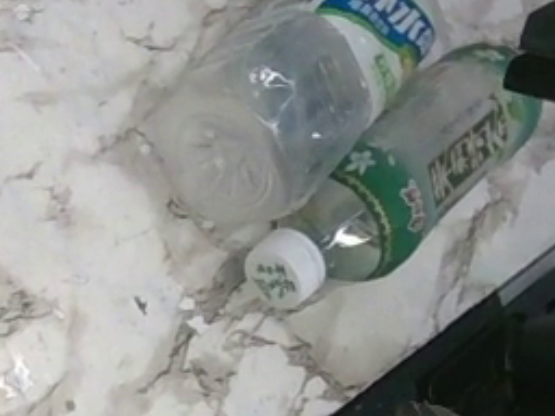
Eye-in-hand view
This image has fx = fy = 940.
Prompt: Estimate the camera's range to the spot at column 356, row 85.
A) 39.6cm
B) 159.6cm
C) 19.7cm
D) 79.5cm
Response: A

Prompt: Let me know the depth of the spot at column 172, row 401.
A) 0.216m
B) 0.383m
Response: B

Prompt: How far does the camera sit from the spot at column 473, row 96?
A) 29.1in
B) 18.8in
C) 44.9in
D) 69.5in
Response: B

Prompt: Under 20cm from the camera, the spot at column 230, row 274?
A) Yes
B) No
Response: B

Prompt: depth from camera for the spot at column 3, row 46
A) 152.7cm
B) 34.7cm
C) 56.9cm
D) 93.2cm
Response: B

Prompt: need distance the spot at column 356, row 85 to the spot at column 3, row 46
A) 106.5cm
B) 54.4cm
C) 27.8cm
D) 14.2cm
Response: D

